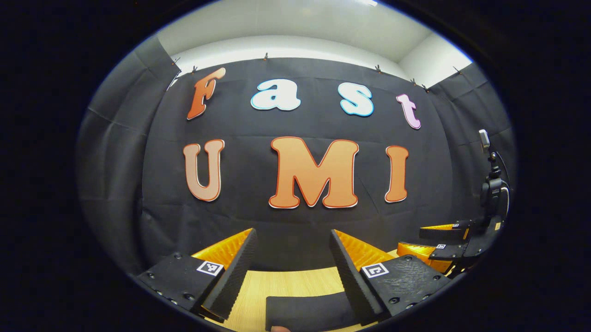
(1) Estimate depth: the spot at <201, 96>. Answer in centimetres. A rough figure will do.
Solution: 50 centimetres
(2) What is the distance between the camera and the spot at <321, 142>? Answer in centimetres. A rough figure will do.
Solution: 48 centimetres
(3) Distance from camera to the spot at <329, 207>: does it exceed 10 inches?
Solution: yes
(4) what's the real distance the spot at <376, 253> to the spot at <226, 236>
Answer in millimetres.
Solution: 546 millimetres
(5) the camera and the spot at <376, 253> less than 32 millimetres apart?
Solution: no
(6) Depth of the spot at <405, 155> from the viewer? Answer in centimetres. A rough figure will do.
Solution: 43 centimetres
